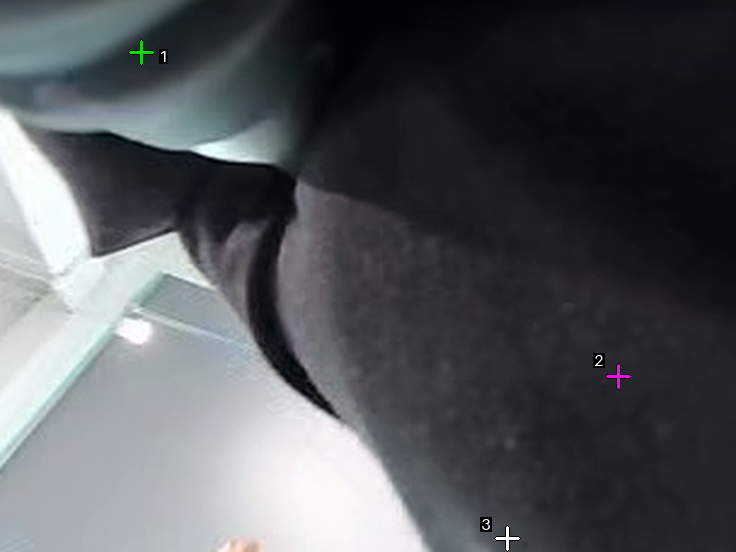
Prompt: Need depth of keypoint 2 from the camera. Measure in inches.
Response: 3.1

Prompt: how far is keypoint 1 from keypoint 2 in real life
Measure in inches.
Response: 2.3

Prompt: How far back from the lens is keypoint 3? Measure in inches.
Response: 3.4

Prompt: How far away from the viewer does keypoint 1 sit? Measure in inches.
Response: 2.8

